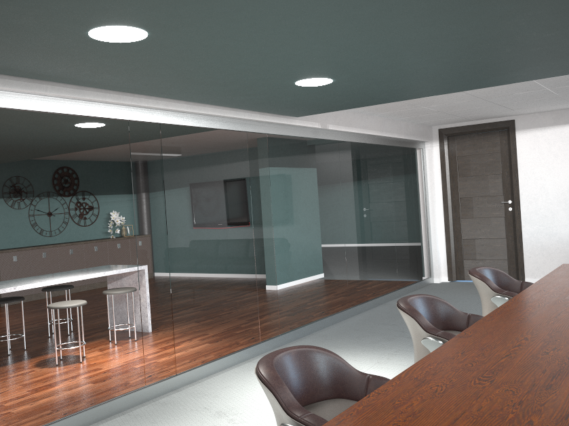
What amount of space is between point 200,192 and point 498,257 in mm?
4954

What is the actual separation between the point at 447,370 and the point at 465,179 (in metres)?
6.69

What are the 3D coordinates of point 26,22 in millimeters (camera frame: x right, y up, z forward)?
(-1011, 746, 2370)

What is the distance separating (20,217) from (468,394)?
933 cm

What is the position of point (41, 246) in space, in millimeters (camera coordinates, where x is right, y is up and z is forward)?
(-3815, -519, 9559)

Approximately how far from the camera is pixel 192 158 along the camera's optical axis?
4.52 metres

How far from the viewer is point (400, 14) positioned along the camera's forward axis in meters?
2.54

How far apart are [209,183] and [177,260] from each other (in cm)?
67

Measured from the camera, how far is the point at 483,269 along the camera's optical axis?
386cm

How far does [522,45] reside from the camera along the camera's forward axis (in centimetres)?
322

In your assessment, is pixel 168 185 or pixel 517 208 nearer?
pixel 168 185

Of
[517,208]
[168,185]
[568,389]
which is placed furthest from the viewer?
[517,208]

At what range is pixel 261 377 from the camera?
186 cm

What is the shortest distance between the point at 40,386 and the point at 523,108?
5.84 metres

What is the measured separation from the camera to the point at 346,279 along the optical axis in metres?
6.37

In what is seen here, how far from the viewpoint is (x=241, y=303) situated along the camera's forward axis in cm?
492

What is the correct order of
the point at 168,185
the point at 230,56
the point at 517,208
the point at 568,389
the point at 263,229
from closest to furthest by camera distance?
the point at 568,389, the point at 230,56, the point at 168,185, the point at 263,229, the point at 517,208

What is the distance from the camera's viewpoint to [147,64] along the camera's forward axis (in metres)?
3.16

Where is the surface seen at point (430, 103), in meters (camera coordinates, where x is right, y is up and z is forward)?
(1.52, 1.14, 6.19)

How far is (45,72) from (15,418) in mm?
2216

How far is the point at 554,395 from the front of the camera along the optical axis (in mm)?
1587

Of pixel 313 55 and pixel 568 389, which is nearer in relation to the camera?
pixel 568 389

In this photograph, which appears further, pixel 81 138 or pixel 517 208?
pixel 517 208
